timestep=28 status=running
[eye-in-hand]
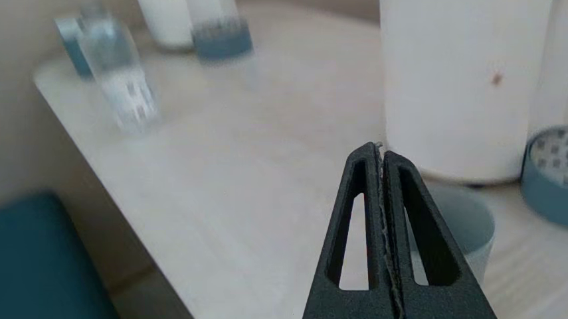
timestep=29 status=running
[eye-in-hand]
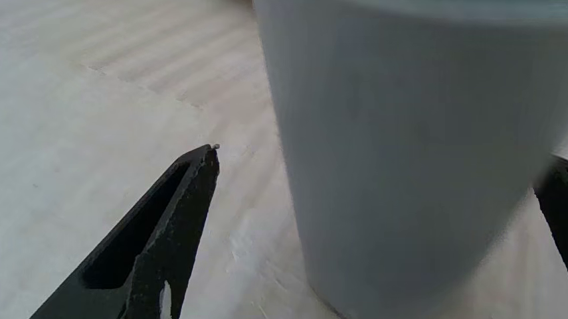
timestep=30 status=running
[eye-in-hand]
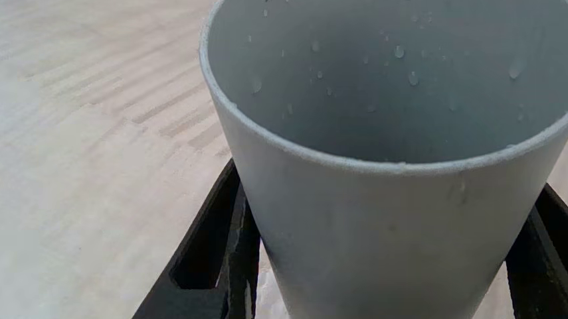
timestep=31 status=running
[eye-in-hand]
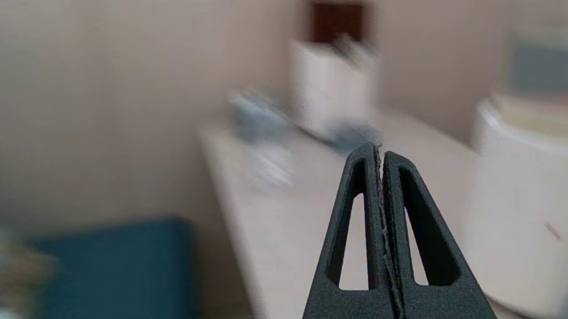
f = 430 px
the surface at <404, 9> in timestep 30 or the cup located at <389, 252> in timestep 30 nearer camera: The cup located at <389, 252> in timestep 30
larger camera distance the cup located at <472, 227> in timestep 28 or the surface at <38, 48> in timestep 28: The surface at <38, 48> in timestep 28
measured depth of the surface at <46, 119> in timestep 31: 126 cm
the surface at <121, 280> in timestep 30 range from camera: 19 cm
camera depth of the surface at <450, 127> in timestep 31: 162 cm
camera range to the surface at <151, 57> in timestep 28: 111 cm
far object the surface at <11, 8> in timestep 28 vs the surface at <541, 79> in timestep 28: The surface at <11, 8> in timestep 28
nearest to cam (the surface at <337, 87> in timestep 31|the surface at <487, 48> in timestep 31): The surface at <337, 87> in timestep 31
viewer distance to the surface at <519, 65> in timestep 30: 10 cm
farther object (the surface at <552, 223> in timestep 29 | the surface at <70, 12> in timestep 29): The surface at <70, 12> in timestep 29
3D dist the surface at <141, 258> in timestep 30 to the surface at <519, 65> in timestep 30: 17 cm
